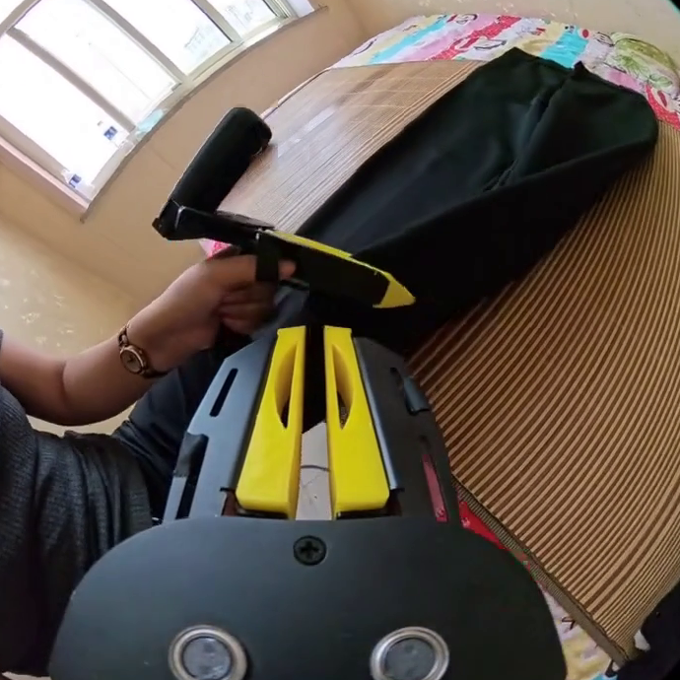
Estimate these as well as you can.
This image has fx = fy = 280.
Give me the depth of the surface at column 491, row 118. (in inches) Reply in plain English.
The surface at column 491, row 118 appears at a camera distance of 14.4 in.

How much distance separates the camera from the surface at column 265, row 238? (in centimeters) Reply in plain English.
From the lens, the surface at column 265, row 238 is about 17.1 cm away.

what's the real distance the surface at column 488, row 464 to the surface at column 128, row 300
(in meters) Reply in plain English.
The surface at column 488, row 464 and the surface at column 128, row 300 sit about 2.013 m from each other.

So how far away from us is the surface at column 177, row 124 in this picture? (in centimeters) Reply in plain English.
From the lens, the surface at column 177, row 124 is about 108.5 cm away.

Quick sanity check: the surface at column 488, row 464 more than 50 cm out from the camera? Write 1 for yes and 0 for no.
0

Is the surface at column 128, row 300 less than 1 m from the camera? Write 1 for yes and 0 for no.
0

